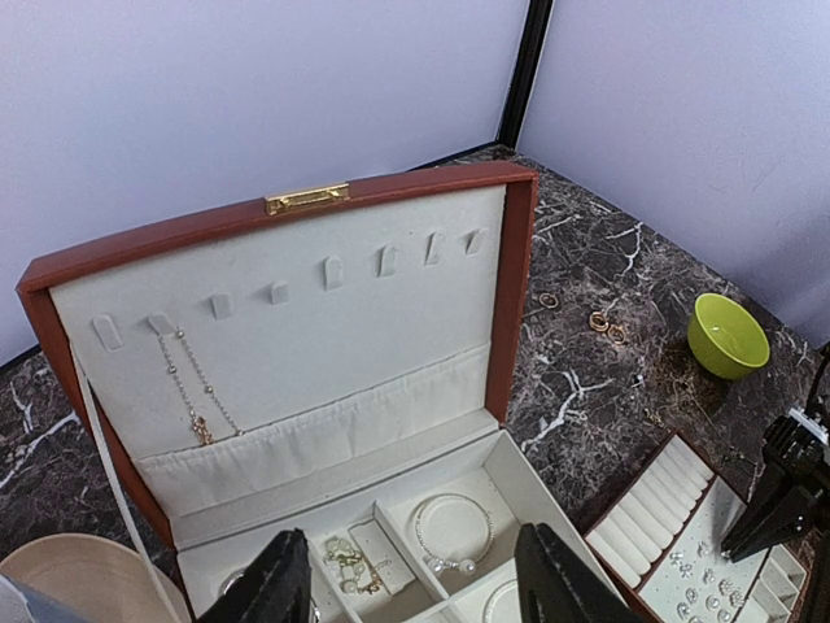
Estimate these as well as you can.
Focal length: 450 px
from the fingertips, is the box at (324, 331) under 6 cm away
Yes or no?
No.

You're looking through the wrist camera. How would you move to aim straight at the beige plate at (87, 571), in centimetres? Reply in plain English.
The horizontal and vertical correction to target the beige plate at (87, 571) is 22.1 cm to the left and 16.4 cm down.

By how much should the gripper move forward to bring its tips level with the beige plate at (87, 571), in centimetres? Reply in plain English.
Depth-wise, along the approach, the beige plate at (87, 571) lies in front of the fingers by 6.2 cm.

